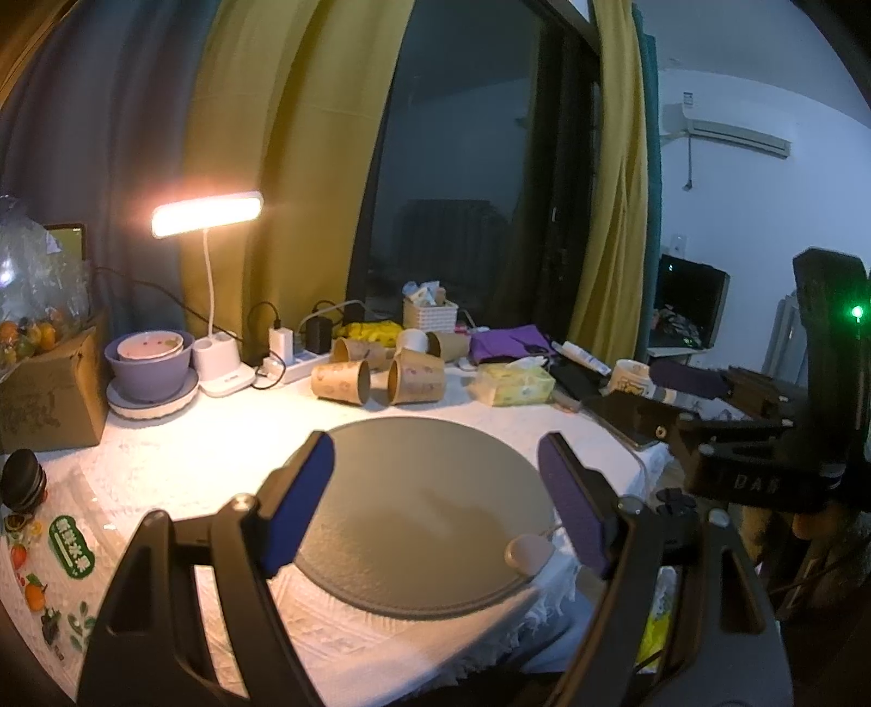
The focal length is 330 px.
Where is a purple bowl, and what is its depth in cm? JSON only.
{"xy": [152, 379], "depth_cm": 35.0}
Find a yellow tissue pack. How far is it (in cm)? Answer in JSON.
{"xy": [500, 384], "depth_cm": 54.8}
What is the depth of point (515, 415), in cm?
54.5
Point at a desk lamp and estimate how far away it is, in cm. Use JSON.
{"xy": [222, 371], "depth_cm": 49.0}
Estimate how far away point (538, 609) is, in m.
0.243
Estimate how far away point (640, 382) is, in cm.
53.8
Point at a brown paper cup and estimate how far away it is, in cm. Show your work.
Pixel: (346, 381)
Opposite edges: (340, 362), (340, 401)
Span in pixels = 401 - 362 = 39 px
Real span ~ 6.0 cm
Depth = focal length * real span / span in pixels = 330 * 6.0 / 39 = 50.8 cm
